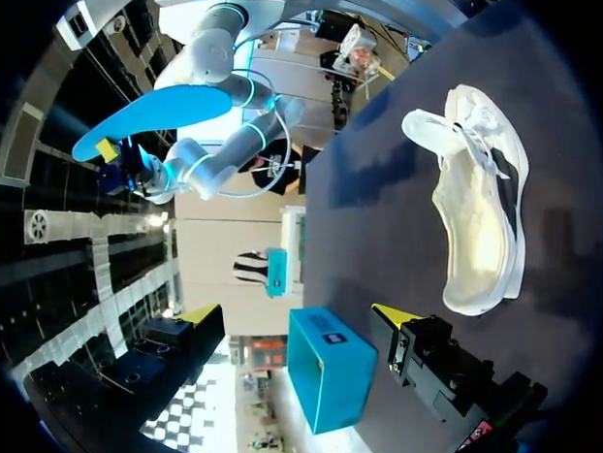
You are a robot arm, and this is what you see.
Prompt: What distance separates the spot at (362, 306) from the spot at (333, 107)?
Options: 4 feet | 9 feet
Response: 9 feet

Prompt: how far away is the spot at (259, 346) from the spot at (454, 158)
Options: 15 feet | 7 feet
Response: 15 feet

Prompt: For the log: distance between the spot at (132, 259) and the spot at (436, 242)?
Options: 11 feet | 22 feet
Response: 22 feet

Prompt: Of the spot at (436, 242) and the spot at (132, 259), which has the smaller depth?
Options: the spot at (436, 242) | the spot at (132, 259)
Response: the spot at (436, 242)

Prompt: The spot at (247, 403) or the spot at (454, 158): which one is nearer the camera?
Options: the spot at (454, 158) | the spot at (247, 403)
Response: the spot at (454, 158)

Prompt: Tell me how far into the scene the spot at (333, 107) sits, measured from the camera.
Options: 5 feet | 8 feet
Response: 8 feet

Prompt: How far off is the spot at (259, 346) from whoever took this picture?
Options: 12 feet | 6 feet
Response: 12 feet

